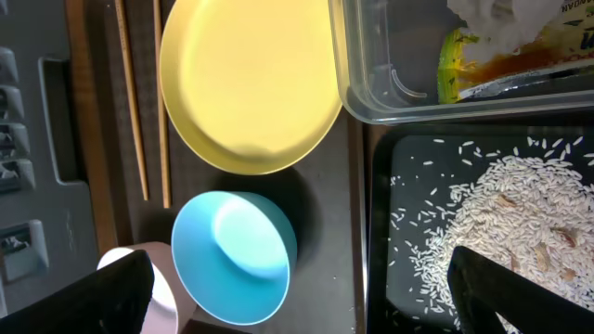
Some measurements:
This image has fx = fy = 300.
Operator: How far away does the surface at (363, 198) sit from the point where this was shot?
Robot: About 0.248 m.
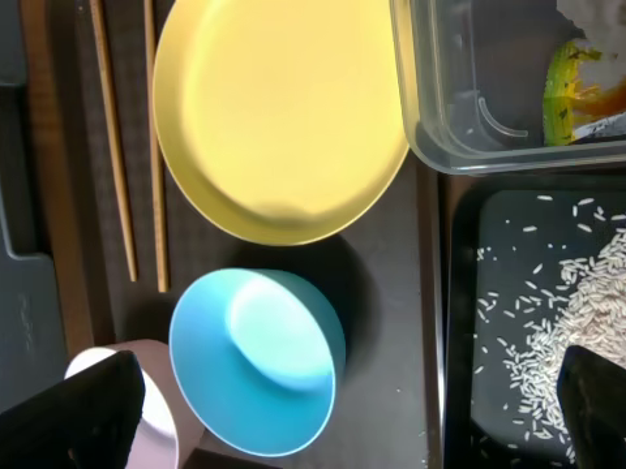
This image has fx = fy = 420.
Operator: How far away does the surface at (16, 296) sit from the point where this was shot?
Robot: About 0.387 m.
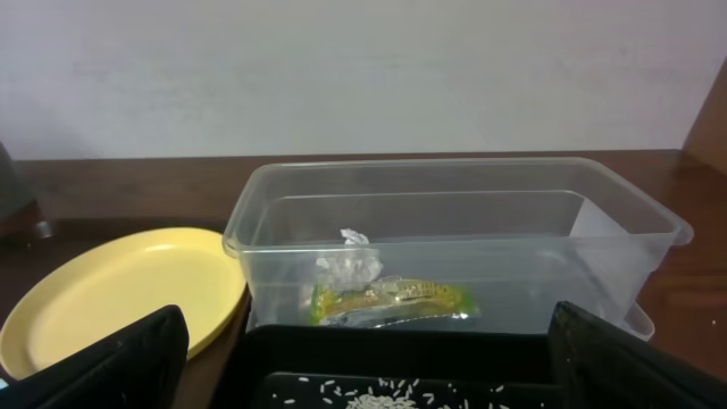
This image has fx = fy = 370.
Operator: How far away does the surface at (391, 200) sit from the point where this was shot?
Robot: About 0.359 m.
